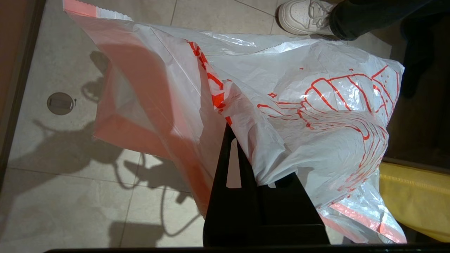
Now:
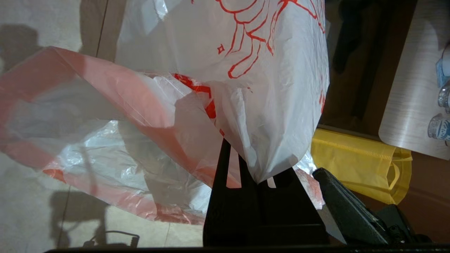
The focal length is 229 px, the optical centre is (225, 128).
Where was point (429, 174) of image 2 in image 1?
out of view
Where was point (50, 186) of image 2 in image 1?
[110, 216]
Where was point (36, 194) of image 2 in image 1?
[98, 223]
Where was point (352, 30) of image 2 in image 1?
[421, 50]
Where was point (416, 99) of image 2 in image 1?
out of view
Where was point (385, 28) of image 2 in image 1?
out of view
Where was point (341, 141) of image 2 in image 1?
[420, 178]
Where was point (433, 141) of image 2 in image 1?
out of view
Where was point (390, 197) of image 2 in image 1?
out of view
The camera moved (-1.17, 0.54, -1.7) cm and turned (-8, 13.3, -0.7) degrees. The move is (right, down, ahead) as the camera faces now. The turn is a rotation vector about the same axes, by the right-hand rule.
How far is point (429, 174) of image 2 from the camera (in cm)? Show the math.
Same point in image 1: out of view, so can't triangulate
Depth ≈ 78.0 cm
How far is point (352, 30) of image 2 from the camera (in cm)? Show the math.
Same point in image 1: (421, 50)
Lens distortion: small
Corrected for the turn = (421, 50) rotated by (8, -13.3, 0.7) degrees = (351, 29)
Parallax in x = 351 − 352 = -1 px, too small to triangulate
Depth ≈ 105.3 cm
